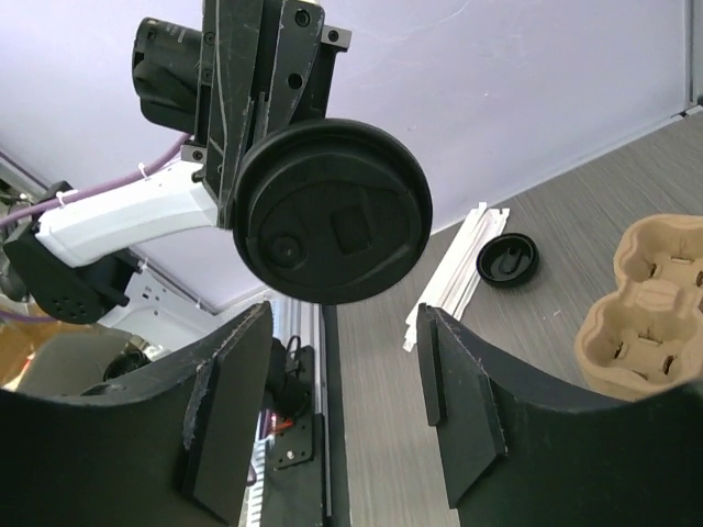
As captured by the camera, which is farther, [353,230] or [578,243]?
[578,243]

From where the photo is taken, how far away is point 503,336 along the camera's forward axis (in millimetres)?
587

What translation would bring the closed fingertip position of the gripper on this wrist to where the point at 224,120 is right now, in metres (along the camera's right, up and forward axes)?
(-0.058, 0.085, 0.052)

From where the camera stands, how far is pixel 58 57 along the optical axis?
1.980ft

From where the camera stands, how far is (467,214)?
781mm

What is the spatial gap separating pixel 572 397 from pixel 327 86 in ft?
0.76

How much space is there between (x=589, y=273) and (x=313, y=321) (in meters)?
0.46

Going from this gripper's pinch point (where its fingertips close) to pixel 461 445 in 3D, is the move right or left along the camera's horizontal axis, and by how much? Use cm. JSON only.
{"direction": "right", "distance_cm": 2.7}

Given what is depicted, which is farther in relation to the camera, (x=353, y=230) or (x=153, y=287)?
(x=153, y=287)

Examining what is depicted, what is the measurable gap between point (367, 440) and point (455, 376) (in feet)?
1.77

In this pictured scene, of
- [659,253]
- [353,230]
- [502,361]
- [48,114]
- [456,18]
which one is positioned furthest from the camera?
[48,114]

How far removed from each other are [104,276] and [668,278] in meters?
0.61

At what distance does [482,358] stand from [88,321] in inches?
18.87

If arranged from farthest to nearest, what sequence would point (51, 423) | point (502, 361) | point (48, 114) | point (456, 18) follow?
point (48, 114), point (456, 18), point (502, 361), point (51, 423)

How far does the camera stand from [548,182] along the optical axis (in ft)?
2.35

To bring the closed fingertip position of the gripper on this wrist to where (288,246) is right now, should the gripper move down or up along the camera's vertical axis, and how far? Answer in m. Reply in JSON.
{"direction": "up", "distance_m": 0.025}

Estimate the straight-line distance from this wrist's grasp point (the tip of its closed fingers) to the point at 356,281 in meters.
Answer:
0.04

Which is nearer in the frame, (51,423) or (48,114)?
(51,423)

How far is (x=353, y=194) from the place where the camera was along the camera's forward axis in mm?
173

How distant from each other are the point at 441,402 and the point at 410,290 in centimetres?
61.6

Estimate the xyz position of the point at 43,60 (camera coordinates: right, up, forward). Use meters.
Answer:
(-0.441, 0.288, 0.606)

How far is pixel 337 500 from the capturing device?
57.5cm

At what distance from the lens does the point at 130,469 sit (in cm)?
6.0

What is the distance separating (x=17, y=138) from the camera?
0.68 meters

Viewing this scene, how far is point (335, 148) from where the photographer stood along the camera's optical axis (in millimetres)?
168

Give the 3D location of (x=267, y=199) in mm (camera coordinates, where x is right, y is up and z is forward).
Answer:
(-34, 26, 172)

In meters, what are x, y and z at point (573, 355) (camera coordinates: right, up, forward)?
(0.270, -0.113, 0.523)
